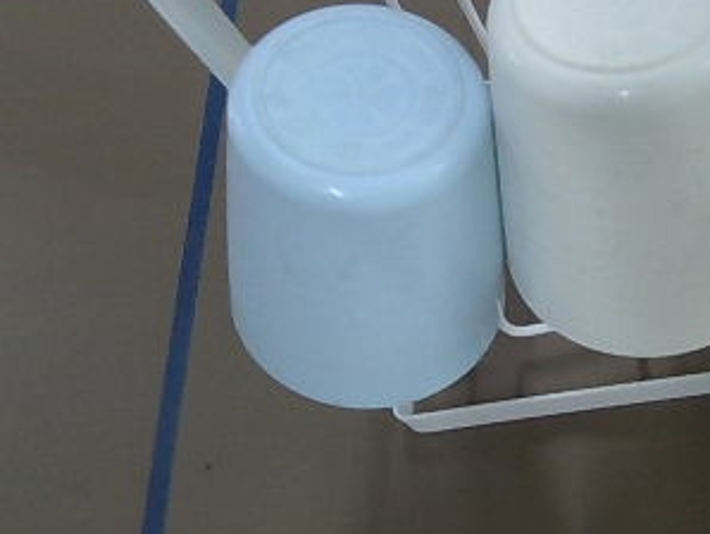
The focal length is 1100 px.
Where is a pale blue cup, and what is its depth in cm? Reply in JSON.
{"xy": [360, 151], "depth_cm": 22.8}
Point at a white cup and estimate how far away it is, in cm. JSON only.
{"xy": [634, 77], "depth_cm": 20.8}
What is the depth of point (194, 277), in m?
0.445
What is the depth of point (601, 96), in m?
0.210
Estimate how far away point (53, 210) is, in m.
0.490
